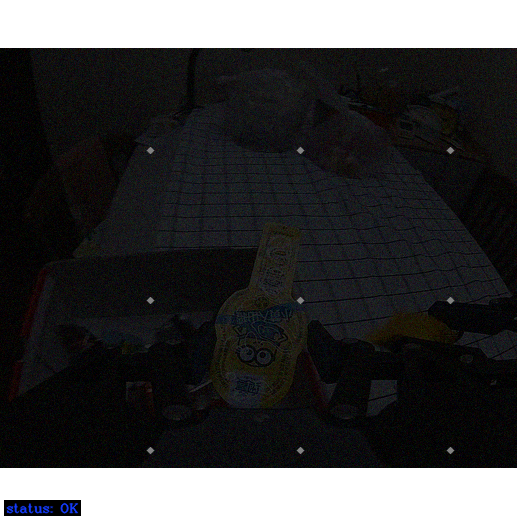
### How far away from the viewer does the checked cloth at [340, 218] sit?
53.1cm

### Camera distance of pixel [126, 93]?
82.6cm

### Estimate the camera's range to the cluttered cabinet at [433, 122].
82.7cm

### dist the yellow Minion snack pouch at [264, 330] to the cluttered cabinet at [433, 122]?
107.7cm

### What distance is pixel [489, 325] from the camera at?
12.5cm

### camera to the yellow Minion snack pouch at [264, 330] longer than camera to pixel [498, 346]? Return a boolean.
False

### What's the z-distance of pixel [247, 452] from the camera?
4.7cm

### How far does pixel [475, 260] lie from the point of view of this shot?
48.3cm

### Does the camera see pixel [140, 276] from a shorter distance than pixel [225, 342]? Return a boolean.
False

